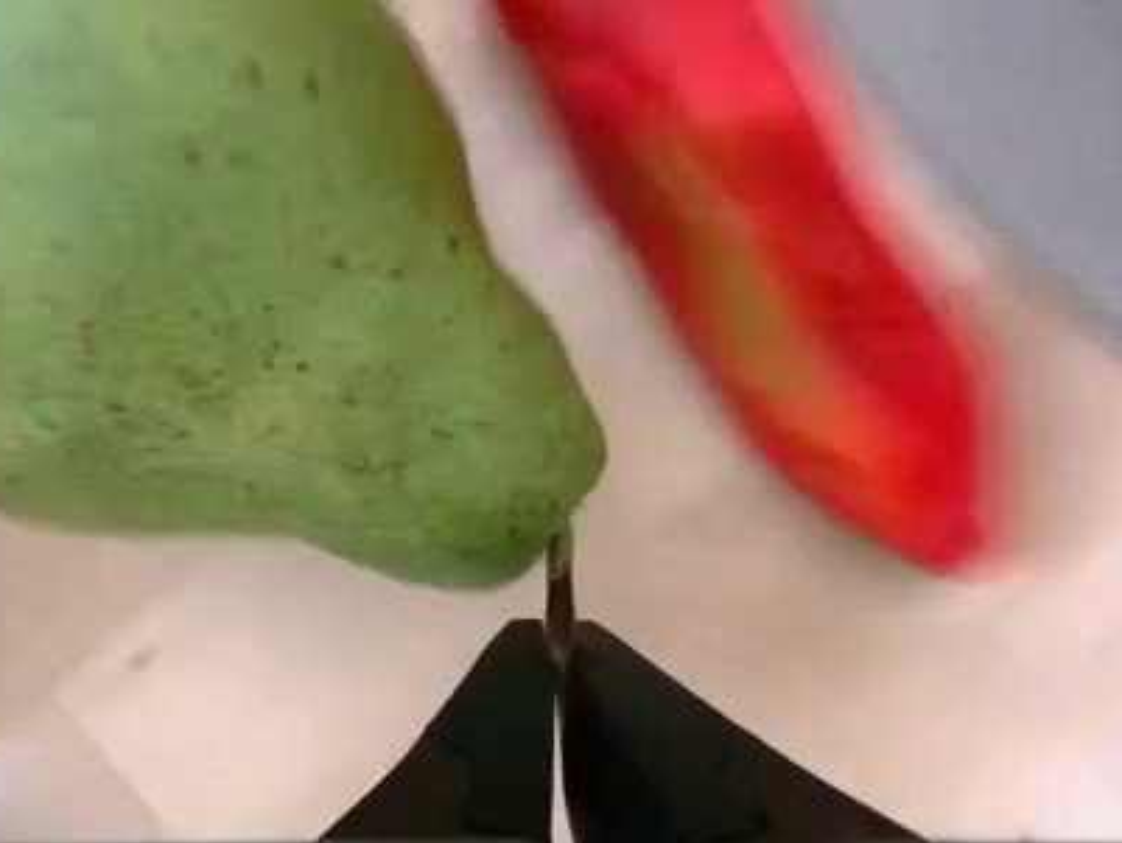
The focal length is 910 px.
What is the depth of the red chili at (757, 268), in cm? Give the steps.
Physical size ≈ 3.6 cm
Edge pixels: (670, 316), (872, 207)
Size in pixels = √((872 − 670)² + (316 − 207)²) = 230 px
Depth = focal length × physical size ÷ size in pixels = 910 × 3.6 ÷ 230 = 14.2 cm
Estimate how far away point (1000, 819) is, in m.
0.174
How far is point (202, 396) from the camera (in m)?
0.113
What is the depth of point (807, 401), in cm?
14.6
